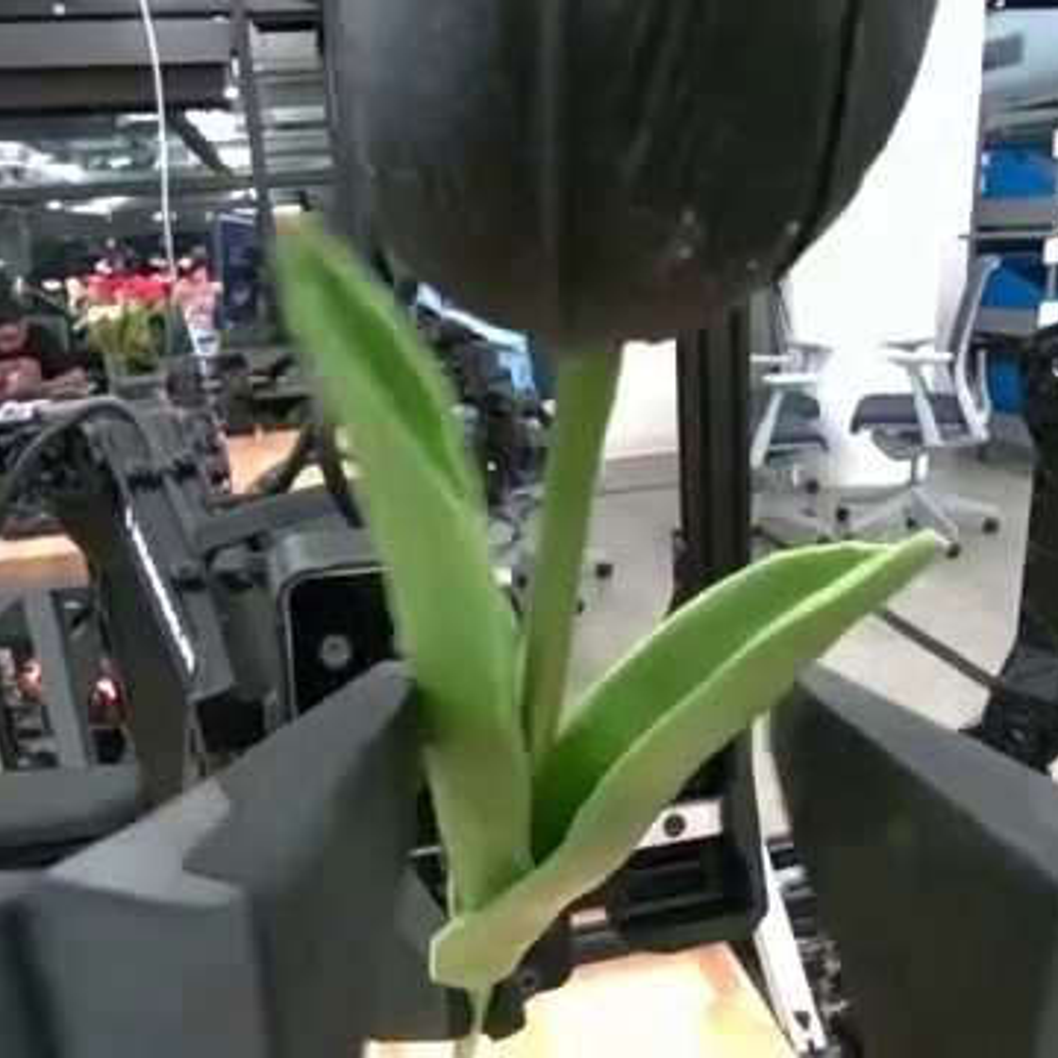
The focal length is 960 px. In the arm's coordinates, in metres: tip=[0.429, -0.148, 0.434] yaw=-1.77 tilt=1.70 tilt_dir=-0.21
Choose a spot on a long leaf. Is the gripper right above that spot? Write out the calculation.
Long leaf: pixel (703, 677)
Going straight down, the gripper lands at: (605, 703)
Gap right in the picture: about 0.009 m
Gap up in the picture: about -0.009 m (measured in the arm's xy plane; from this camera angle, the point appears above the landing spot)
Picture right, in the arm's axes = (cos(yaw), sin(yaw)) = (cos(-1.77), sin(-1.77)) = (-0.198, -0.980)
Picture up, in the arm's axes = (-sin(yaw), cos(yaw)) = (0.980, -0.198)
Move = gap right * picture right + gap up * picture up = 0.009 * (-0.198, -0.980) + (-0.009) * (0.980, -0.198) = (-0.011, -0.007) m
New position = tip + move = (0.429, -0.148) + (-0.011, -0.007) = (0.418, -0.155) m
Length of the move = sqrt((-0.011)^2 + (-0.007)^2) = 0.013 m
Lined up (within 0.02 m)? 0.013 < 0.02, so yes
